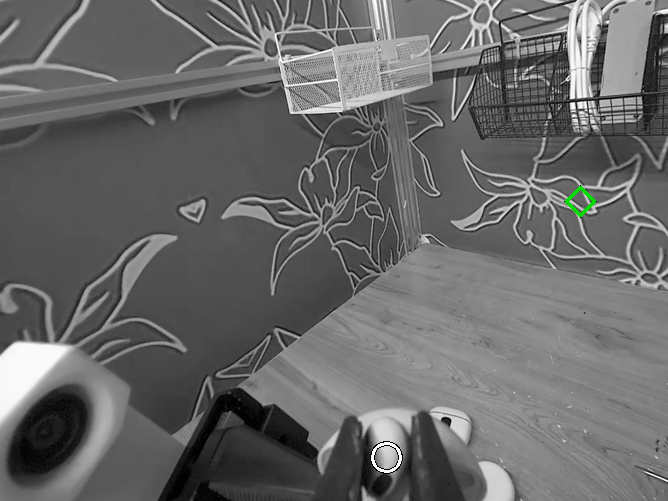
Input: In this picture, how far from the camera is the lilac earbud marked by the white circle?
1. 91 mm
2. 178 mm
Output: 1
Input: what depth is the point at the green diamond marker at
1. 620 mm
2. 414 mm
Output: 1
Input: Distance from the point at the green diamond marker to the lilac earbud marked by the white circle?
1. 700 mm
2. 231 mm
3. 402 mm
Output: 1
